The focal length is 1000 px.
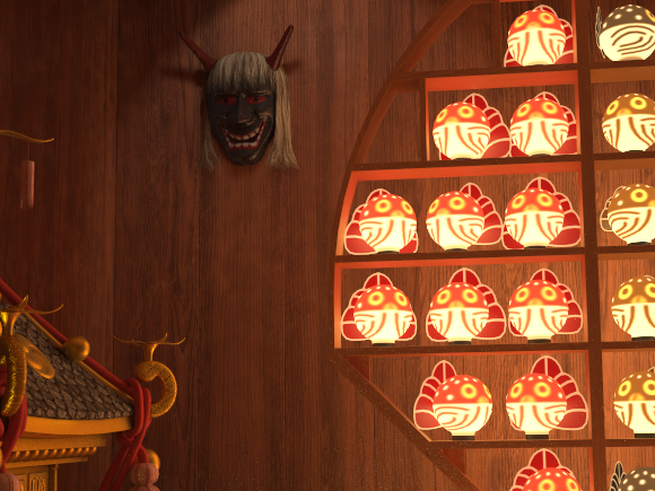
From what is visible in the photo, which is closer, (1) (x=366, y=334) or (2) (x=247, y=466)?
(1) (x=366, y=334)

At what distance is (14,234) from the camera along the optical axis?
8.20 feet

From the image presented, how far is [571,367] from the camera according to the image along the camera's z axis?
284 cm

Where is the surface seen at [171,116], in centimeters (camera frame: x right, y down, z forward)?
(-49, -40, 318)

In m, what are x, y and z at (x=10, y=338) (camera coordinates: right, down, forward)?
(-0.39, 0.11, 1.24)

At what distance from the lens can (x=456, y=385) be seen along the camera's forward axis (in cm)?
228

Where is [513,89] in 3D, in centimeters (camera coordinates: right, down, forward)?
(56, -47, 301)

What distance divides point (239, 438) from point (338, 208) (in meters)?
0.93

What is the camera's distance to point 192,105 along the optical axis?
3.18 m

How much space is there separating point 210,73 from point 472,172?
1065 millimetres

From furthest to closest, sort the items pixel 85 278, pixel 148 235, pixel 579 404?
pixel 148 235
pixel 85 278
pixel 579 404

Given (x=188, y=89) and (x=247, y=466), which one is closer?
(x=247, y=466)

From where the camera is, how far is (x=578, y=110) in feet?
7.68

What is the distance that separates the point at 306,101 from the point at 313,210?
1.13ft

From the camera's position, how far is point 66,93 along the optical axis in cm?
285

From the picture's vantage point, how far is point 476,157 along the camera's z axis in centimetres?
248

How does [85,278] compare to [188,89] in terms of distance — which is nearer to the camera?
[85,278]

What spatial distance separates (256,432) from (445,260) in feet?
3.11

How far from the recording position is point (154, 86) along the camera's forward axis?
10.5ft

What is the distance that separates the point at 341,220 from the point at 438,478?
2.96ft

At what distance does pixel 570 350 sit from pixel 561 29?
0.77 meters

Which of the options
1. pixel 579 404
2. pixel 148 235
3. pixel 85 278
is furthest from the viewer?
pixel 148 235

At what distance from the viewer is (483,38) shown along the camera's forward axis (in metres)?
3.06
